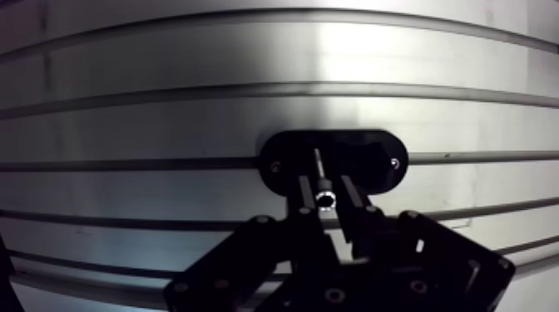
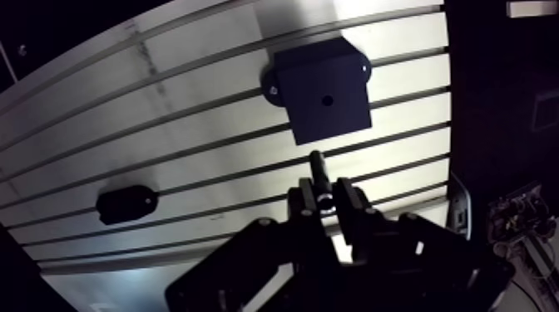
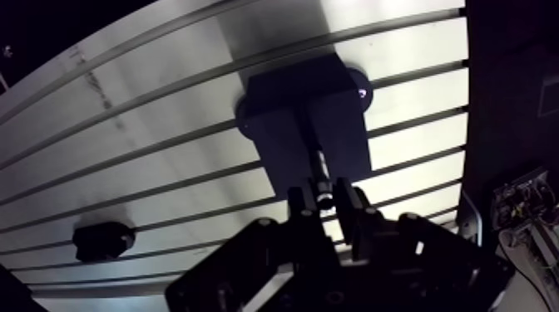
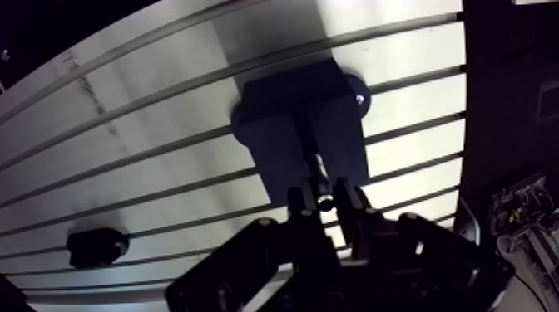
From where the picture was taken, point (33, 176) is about 302 millimeters away.
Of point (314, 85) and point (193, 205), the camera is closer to point (314, 85).
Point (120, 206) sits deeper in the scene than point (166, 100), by 76 millimeters.
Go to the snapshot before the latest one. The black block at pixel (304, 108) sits 197 millimeters from the camera.
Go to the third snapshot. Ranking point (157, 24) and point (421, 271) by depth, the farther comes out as point (157, 24).
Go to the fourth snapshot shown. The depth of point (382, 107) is 267 millimeters.
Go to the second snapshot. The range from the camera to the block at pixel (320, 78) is 262 millimeters.
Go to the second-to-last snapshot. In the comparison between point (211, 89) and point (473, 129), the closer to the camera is point (211, 89).
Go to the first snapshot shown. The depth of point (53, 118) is 213 millimeters.
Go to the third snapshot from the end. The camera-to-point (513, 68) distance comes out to 1247 millimeters.
